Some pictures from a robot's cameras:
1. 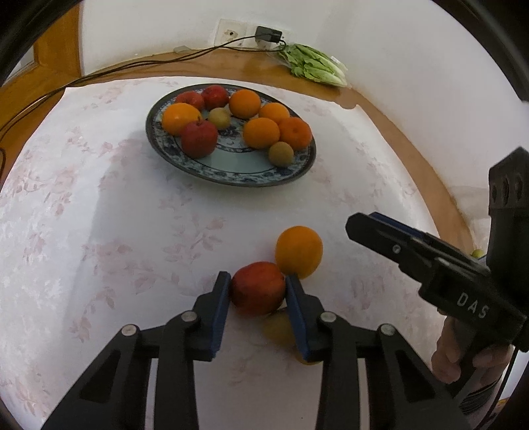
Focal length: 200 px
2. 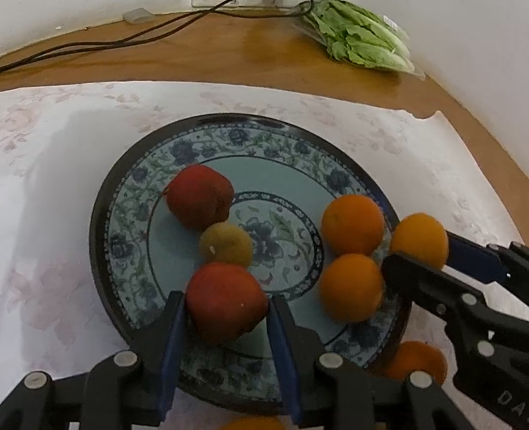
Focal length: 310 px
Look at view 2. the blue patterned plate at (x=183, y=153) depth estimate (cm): 17.4
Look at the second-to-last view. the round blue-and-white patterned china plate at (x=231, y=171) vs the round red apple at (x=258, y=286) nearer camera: round red apple
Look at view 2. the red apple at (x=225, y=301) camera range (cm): 10.4
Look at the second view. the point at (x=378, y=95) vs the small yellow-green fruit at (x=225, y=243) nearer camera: small yellow-green fruit at (x=225, y=243)
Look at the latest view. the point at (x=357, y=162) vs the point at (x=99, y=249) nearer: point at (x=99, y=249)
